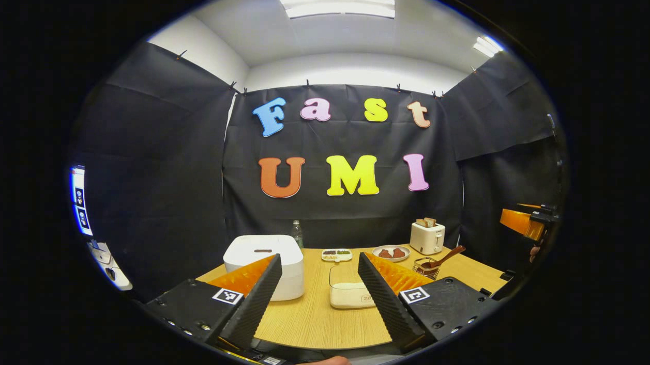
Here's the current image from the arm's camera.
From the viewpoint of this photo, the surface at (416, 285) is 74 millimeters away.
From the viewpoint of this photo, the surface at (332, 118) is 1042 millimeters away.
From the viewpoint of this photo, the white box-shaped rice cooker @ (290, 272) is 350 millimeters away.
